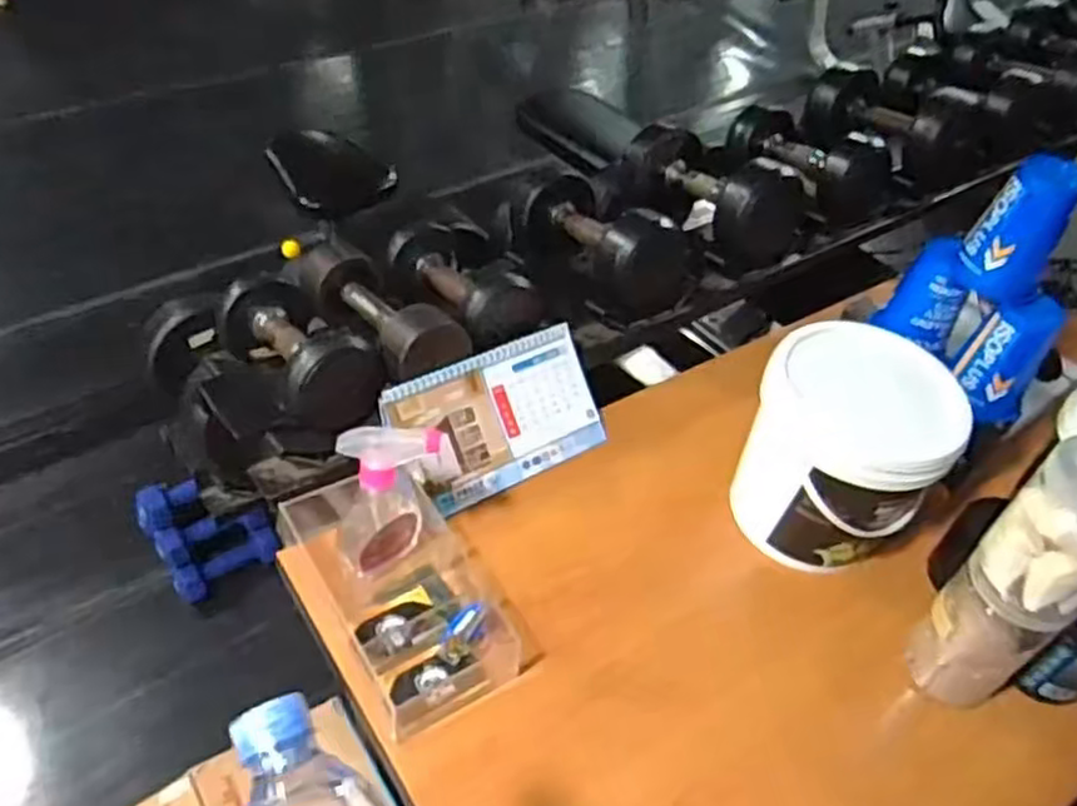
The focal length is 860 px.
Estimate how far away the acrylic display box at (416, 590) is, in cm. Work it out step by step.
Opposite edges: (342, 479), (468, 703)
Real size ~ 24.6 cm
Size in the image = sqrt((468 - 342)**2 + (703 - 479)**2) = 257 px
Depth = focal length * real size / size in the image = 860 * 24.6 / 257 = 82.3 cm
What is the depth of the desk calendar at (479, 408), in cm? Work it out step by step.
Opposite edges: (383, 424), (576, 350)
Real size ~ 23.4 cm
Size in the image = sqrt((576 - 383)**2 + (424 - 350)**2) = 207 px
Depth = focal length * real size / size in the image = 860 * 23.4 / 207 = 97.2 cm
